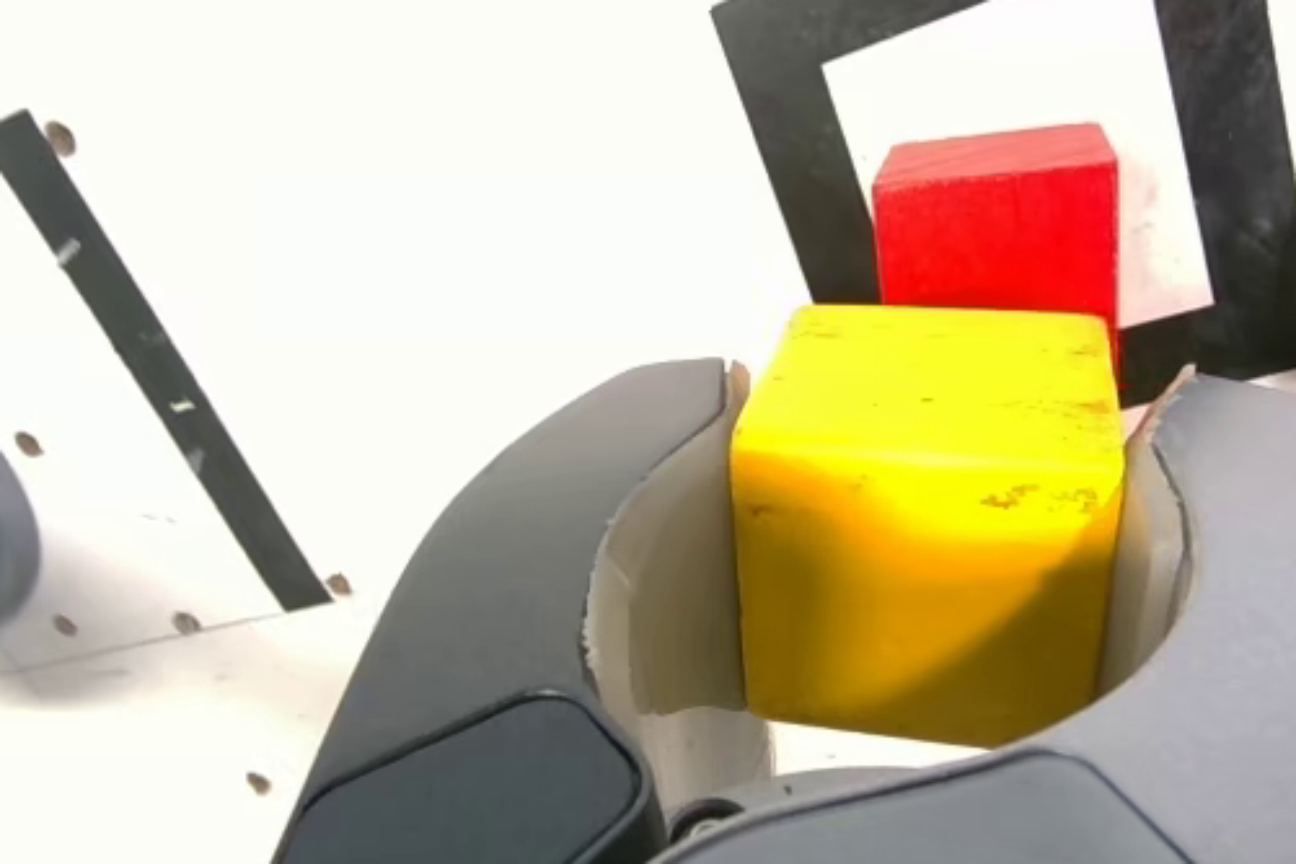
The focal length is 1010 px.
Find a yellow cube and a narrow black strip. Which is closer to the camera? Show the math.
Yellow cube: at (927, 464), depth ~ 9.8 cm
Narrow black strip: at (14, 143), depth ~ 25.2 cm
Compare the depths: 9.8 < 25.2
Closer: yellow cube
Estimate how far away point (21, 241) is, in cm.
26.5
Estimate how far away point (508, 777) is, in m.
0.07
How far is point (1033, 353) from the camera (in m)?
0.11
